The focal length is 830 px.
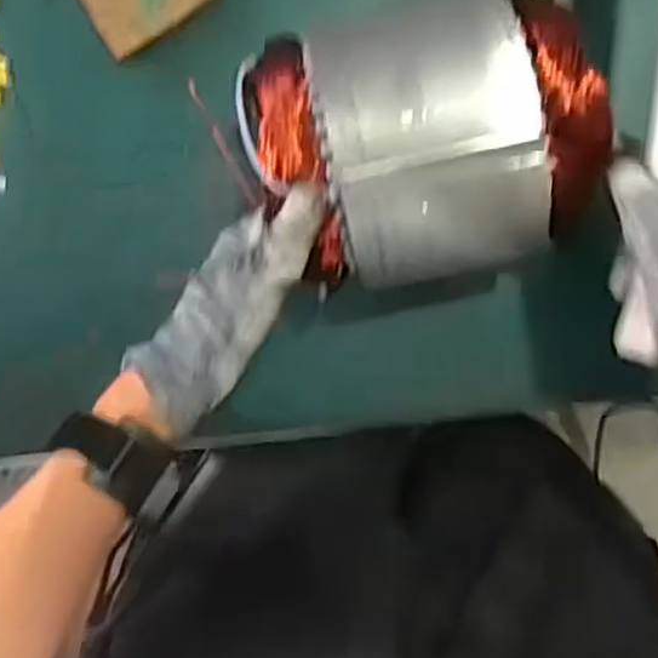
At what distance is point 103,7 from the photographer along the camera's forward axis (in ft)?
1.74

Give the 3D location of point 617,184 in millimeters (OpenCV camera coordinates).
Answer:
(139, -71, 400)

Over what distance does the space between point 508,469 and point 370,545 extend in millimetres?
168

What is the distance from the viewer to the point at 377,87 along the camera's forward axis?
0.40 meters

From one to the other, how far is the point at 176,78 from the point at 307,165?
172 mm

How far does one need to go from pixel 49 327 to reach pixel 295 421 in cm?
18.1

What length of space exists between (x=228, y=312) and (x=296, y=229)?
51mm

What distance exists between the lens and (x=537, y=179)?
40.1 centimetres

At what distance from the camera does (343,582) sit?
429mm

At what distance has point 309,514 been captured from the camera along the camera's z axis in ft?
1.58

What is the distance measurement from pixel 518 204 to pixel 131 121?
0.28m

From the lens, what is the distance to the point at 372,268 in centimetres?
42.6

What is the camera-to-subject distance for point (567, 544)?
19.28 inches

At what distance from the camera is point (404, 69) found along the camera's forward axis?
397 mm

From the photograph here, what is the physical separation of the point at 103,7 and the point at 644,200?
35.9 cm

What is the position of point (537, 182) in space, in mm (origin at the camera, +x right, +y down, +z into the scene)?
(101, -72, 401)

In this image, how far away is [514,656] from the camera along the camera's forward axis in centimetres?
41.0

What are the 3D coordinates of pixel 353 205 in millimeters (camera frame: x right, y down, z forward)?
(12, -62, 405)
